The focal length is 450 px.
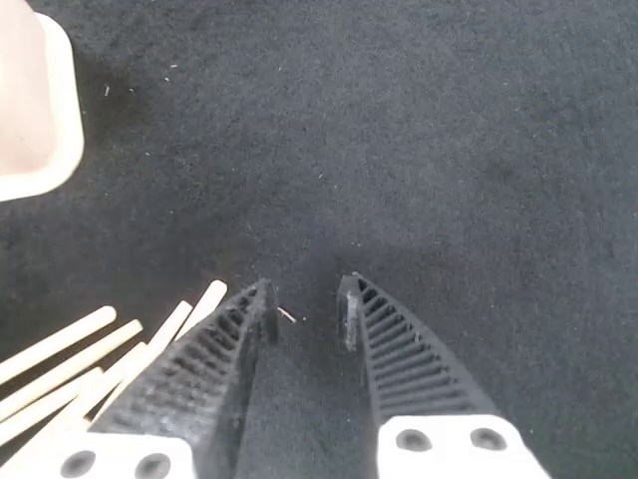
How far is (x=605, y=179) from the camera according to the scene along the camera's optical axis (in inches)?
6.59

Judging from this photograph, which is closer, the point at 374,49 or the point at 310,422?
the point at 310,422

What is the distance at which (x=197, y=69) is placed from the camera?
0.17 metres

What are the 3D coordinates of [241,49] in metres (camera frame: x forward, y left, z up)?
(0.176, 0.034, 0.074)

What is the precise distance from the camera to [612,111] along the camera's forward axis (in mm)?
173

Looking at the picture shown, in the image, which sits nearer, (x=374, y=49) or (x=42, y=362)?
(x=42, y=362)

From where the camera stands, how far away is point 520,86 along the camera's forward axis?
0.17 metres

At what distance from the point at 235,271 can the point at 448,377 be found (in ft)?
0.28

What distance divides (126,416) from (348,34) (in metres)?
0.16

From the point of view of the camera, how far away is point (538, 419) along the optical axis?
0.15 metres

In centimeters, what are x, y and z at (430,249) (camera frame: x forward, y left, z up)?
(16.0, -3.6, -0.4)

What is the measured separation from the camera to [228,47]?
0.18 meters

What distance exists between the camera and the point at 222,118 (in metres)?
0.17

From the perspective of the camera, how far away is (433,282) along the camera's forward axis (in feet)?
0.52

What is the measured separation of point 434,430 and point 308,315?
0.253 feet

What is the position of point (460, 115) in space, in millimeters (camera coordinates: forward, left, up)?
(172, -50, 47)

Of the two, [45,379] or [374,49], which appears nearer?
[45,379]

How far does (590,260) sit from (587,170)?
34mm

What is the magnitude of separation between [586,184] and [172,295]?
0.15 meters

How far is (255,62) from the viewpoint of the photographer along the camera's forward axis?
175mm

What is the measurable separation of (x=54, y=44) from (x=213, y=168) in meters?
0.08
